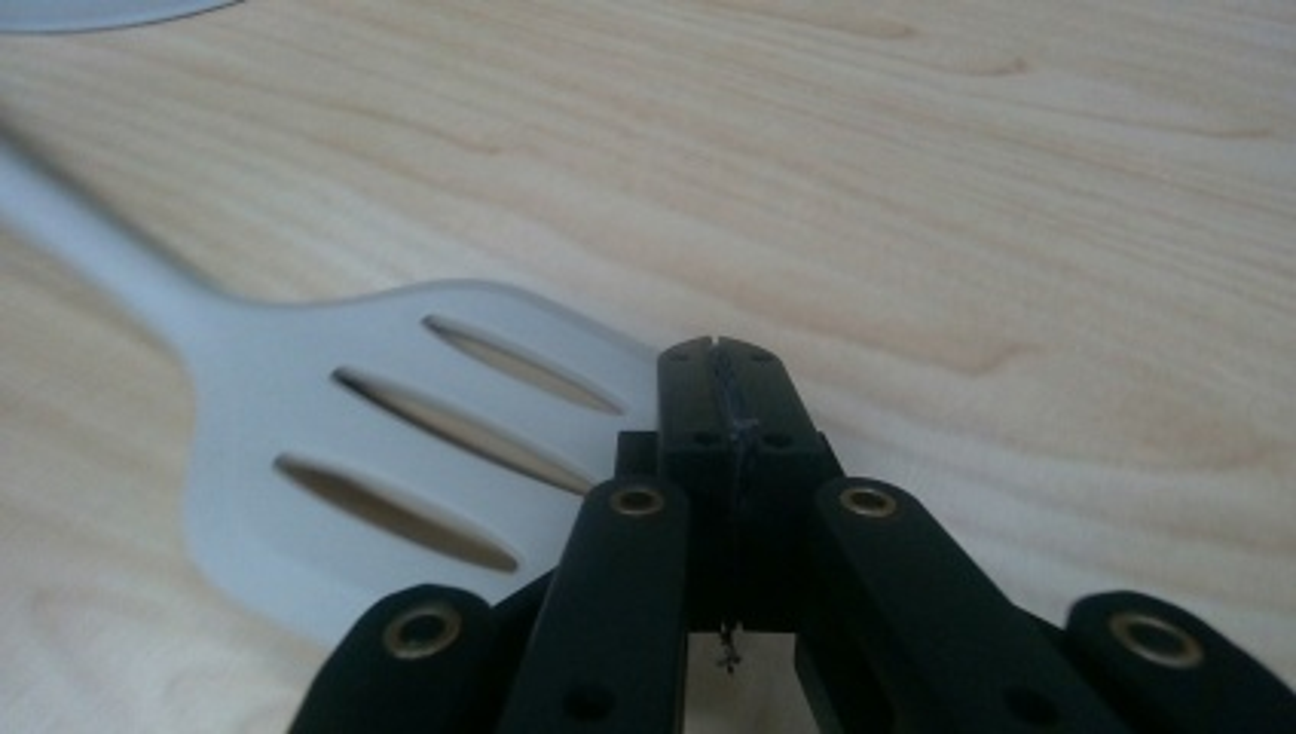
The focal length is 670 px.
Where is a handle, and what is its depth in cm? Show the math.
Pixel: (68, 227)
Endpoints: (80, 272), (118, 220)
Span in the image = sqrt((118 - 80)^2 + (272 - 220)^2) = 64 px
Real span ≈ 1.5 cm
Depth = focal length * real span / span in the image = 670 * 1.5 / 64 = 15.7 cm
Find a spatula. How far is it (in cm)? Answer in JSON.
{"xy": [353, 506], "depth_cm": 11.0}
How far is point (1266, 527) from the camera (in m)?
0.131
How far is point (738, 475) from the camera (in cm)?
8.1
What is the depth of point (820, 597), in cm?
7.4
